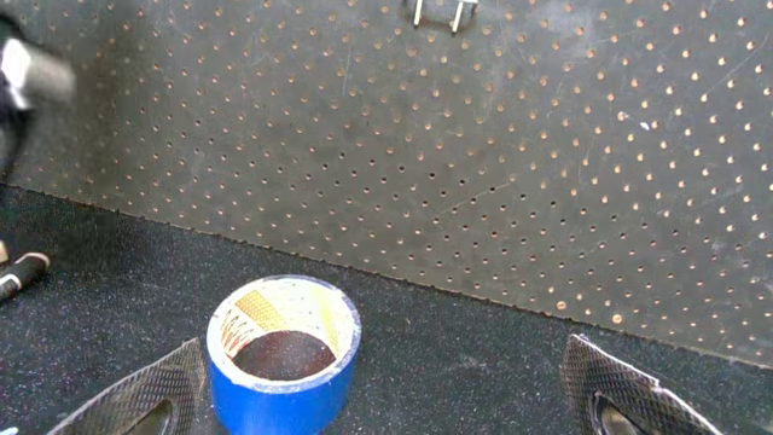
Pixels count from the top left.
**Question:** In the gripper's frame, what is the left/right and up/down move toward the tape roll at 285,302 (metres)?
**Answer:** Move 0.070 m to the left and 0.103 m down.

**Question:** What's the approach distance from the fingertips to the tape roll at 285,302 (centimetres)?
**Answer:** 13.7 cm more.

